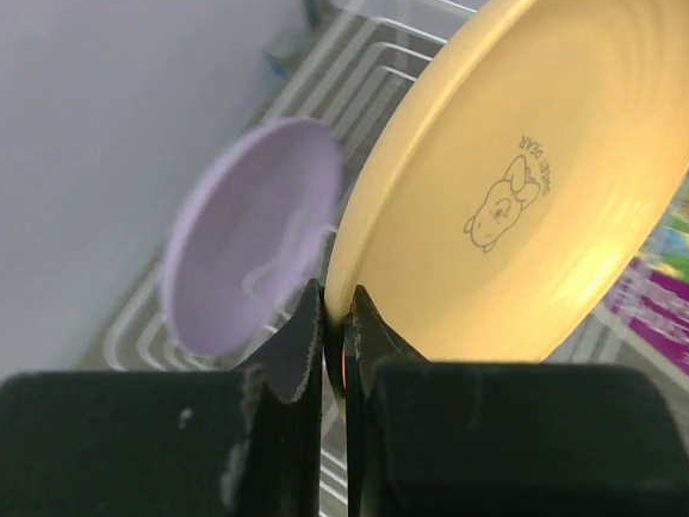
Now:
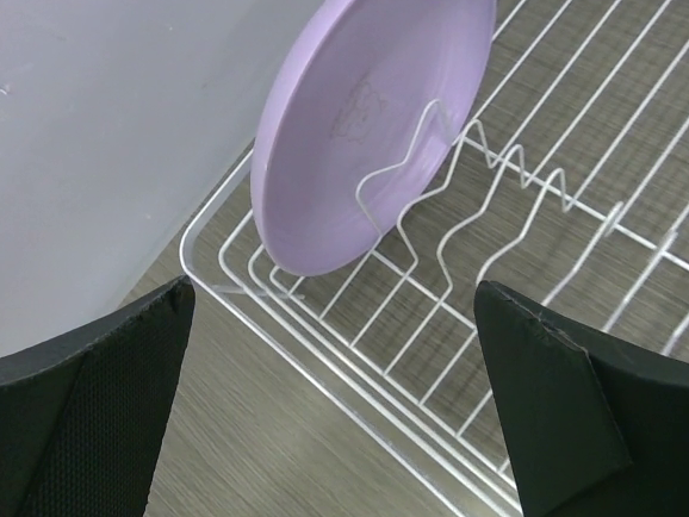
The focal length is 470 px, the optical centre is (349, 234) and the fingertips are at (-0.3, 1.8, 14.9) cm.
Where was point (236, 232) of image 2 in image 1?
[149, 328]
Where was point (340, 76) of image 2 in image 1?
[222, 212]
